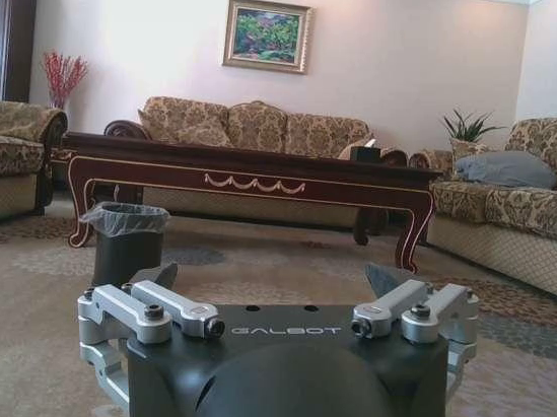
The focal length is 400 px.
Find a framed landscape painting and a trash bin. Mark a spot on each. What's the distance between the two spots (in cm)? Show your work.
Framed landscape painting: pixel (268, 33), depth ≈ 379.2 cm
Trash bin: pixel (130, 229), depth ≈ 122.5 cm
Gap across the image ≈ 163.6 cm
Depth gap = 379.2 - 122.5 = 256.7 cm
Distance = √(gap across the image² + depth gap²) = √(163.6² + 256.7²) = 304.4 cm
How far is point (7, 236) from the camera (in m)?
1.820
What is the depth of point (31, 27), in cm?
362.5
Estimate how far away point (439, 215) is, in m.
2.488
